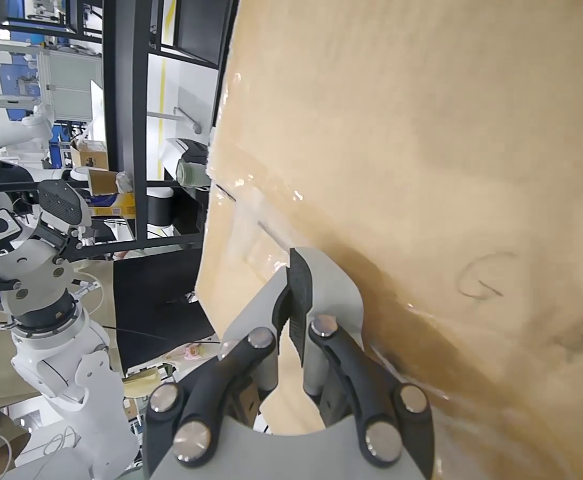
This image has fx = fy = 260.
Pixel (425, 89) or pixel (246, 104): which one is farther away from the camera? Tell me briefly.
From the camera's viewpoint, the farther of pixel (425, 89) and pixel (246, 104) is pixel (246, 104).

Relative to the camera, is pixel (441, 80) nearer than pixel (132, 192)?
Yep.

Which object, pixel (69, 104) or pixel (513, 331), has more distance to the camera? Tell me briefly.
Of pixel (69, 104) and pixel (513, 331), the one sitting further away is pixel (69, 104).

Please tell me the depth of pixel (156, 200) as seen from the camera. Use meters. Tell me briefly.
From the viewpoint of this photo, pixel (156, 200) is 1.194 m away.

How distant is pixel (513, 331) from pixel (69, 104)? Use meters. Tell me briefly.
The Euclidean distance from pixel (69, 104) to pixel (513, 331) measures 3.415 m.

